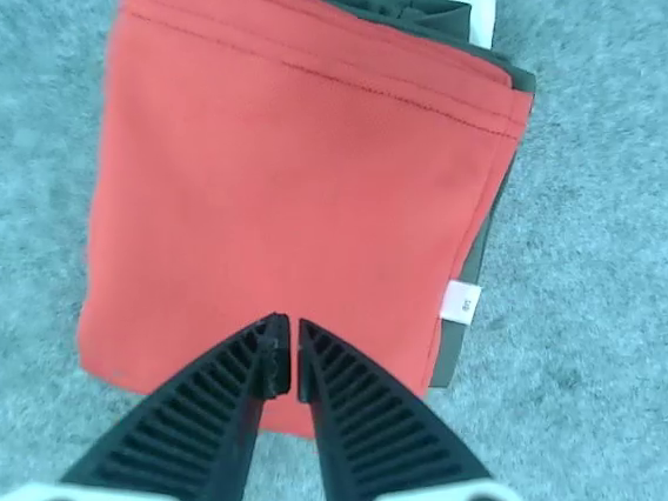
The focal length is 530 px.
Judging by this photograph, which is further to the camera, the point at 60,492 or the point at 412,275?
the point at 412,275

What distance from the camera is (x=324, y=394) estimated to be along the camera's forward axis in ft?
0.35

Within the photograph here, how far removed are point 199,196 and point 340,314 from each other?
0.242ft

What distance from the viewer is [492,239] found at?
27.2 centimetres

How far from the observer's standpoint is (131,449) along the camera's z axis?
86mm

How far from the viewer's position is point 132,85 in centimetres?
19.1

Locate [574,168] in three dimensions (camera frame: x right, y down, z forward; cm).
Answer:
(12.2, -4.2, 27.1)

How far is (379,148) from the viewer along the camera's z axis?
0.666 ft

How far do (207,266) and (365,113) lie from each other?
0.281 ft

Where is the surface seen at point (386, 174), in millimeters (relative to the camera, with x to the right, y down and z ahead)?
(20, -29, 206)

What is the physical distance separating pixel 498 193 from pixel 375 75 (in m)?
0.07

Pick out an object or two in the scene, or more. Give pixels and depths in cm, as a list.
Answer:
- dark shirt (414, 11): 21.3 cm
- folded red shirt (296, 187): 20.7 cm

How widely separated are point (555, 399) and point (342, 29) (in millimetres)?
222

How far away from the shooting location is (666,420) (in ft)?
0.99

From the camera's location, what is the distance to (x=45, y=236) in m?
0.24

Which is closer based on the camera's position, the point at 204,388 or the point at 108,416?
the point at 204,388

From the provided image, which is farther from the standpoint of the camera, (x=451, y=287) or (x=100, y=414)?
(x=100, y=414)

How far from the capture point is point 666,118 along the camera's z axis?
272 mm
